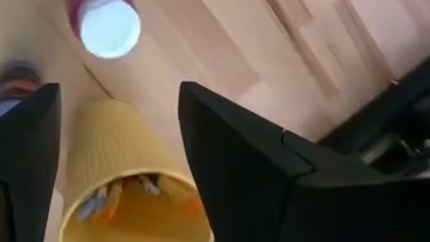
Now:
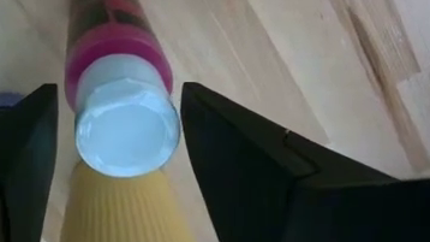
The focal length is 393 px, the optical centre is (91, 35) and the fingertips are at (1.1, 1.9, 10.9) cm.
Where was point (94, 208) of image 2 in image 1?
[91, 134]
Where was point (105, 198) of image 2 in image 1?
[98, 127]
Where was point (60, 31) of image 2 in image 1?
[55, 10]
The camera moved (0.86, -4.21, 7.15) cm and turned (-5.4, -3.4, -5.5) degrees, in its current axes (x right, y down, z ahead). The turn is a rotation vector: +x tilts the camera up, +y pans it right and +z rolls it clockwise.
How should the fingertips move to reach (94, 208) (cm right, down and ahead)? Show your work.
Same point in image 1: (91, 134)
Lens distortion: small
Corrected for the turn = (91, 134) rotated by (5.4, 3.4, 5.5) degrees = (107, 96)
Parallax in y = 96 − 208 = -112 px
Pixels from centre = 96 − 35 = 61 px
Depth = (focal length × move down − pixels from centre × move ahead) / parallax = (393 × (-4.21) − 61 × 7.15) / (-112) = (-1654.53 − 436.15) / (-112) = -2090.68 / (-112) = 18.7 cm
Right of the camera = (x − centre x) × depth / focal length = (94 − 91) × 18.7 / 393 = 0.1 cm
Down from the camera = (y − centre y) × depth / focal length = (208 − 35) × 18.7 / 393 = 8.2 cm
From the fingertips = (right, down, depth) − fingertips = (0.1, 8.2, 18.7) − (1.1, 1.9, 10.9) = (-1.0, 6.3, 7.8) cm
Would closing now pinch that exact spot? no
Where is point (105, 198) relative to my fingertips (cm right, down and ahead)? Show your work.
Same point in image 1: (98, 127)
Lens distortion: small
Corrected for the turn = (98, 127) rotated by (5.4, 3.4, 5.5) degrees = (114, 90)
Parallax in y = 90 − 198 = -108 px
Pixels from centre = 90 − 35 = 55 px
Depth = (focal length × move down − pixels from centre × move ahead) / parallax = (393 × (-4.21) − 55 × 7.15) / (-108) = (-1654.53 − 393.25) / (-108) = -2047.78 / (-108) = 19.0 cm
Right of the camera = (x − centre x) × depth / focal length = (105 − 91) × 19.0 / 393 = 0.7 cm
Down from the camera = (y − centre y) × depth / focal length = (198 − 35) × 19.0 / 393 = 7.9 cm
From the fingertips = (right, down, depth) − fingertips = (0.7, 7.9, 19.0) − (1.1, 1.9, 10.9) = (-0.4, 6.0, 8.1) cm
Would closing now pinch that exact spot? no
